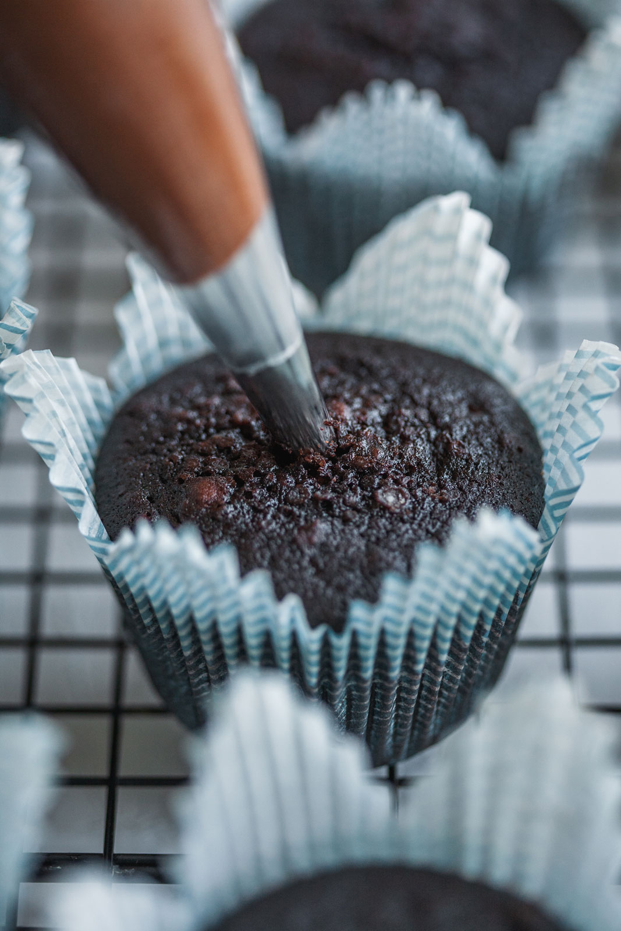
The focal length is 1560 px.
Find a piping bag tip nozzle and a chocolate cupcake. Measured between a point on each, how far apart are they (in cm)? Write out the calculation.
Piping bag tip nozzle: at (290, 401), depth ≈ 22.5 cm
Chocolate cupcake: at (341, 493), depth ≈ 23.6 cm
Difference in the image plane ≈ 1.5 cm
Depth difference = 23.6 − 22.5 = 1.1 cm
Straight-line distance = √(difference in the image plane² + depth difference²) = √(1.5² + 1.1²) = 1.9 cm
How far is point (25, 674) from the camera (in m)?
0.274
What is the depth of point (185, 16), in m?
0.178
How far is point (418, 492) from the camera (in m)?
0.237
